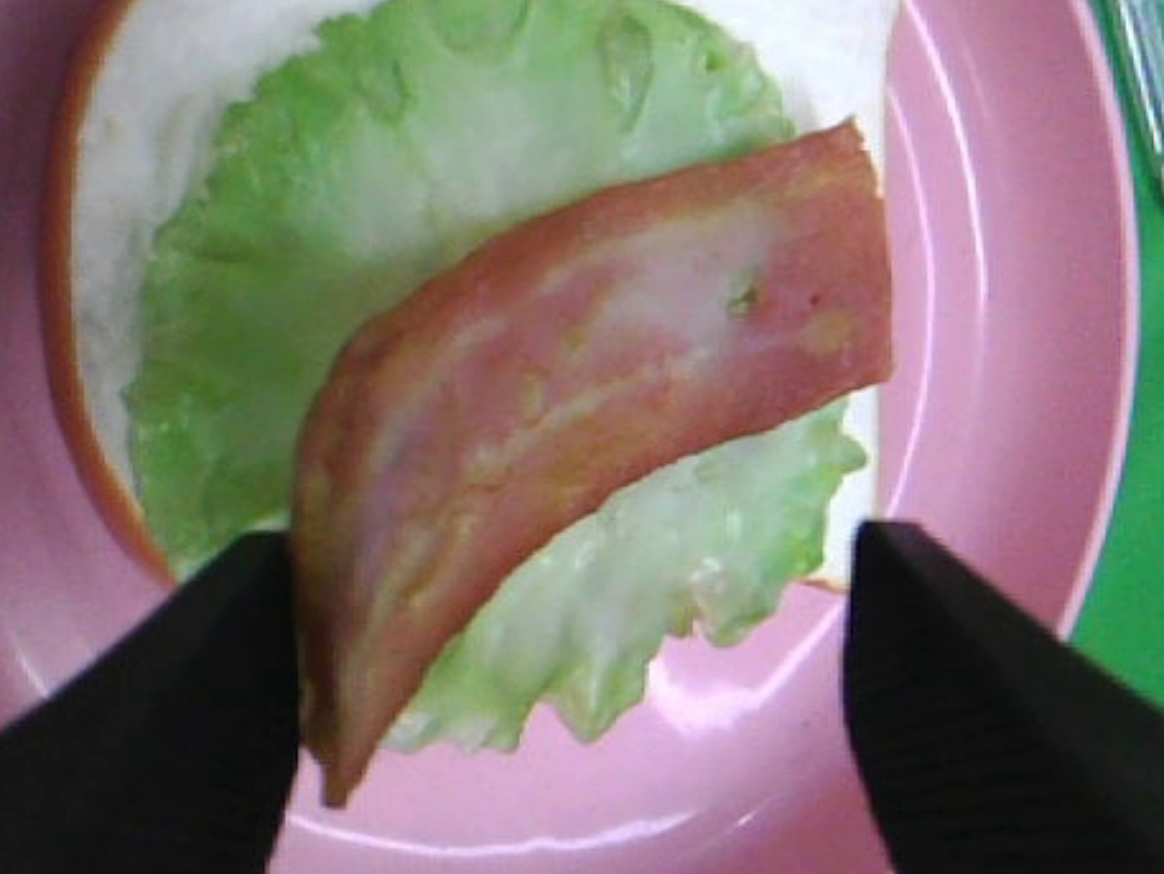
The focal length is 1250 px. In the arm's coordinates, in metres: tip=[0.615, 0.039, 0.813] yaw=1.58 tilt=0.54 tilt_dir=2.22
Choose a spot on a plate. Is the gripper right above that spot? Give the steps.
Plate: pixel (709, 826)
Spot straight below the gripper: (493, 567)
Gap right in the image ≈ 0.063 m
Gap up in the image ≈ -0.063 m
Image right, in the arm's axes = (cos(yaw), sin(yaw)) = (cos(1.58), sin(1.58)) = (-0.009, 1.000)
Image up, in the arm's axes = (-sin(yaw), cos(yaw)) = (-1.000, -0.009)
Move = gap right × image right + gap up × image up = 0.063 × (-0.009, 1.000) + (-0.063) × (-1.000, -0.009) = (0.062, 0.064) m
Target = tip + move = (0.615, 0.039) + (0.062, 0.064) = (0.677, 0.103) m
Length of the move = √(0.062² + 0.064²) = 0.089 m
Lined up (within 0.02 m)? 0.089 ≥ 0.02, so no
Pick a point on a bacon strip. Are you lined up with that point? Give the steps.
Bacon strip: pixel (663, 317)
Spot straight below the gripper: (493, 567)
Gap right in the image ≈ 0.038 m
Gap up in the image ≈ 0.026 m
Image right, in the arm's axes = (cos(yaw), sin(yaw)) = (cos(1.58), sin(1.58)) = (-0.009, 1.000)
Image up, in the arm's axes = (-sin(yaw), cos(yaw)) = (-1.000, -0.009)
Move = gap right × image right + gap up × image up = 0.038 × (-0.009, 1.000) + 0.026 × (-1.000, -0.009) = (-0.026, 0.038) m
Target = tip + move = (0.615, 0.039) + (-0.026, 0.038) = (0.589, 0.077) m
Length of the move = √((-0.026)² + 0.038²) = 0.046 m
Lined up (within 0.02 m)? 0.046 ≥ 0.02, so no
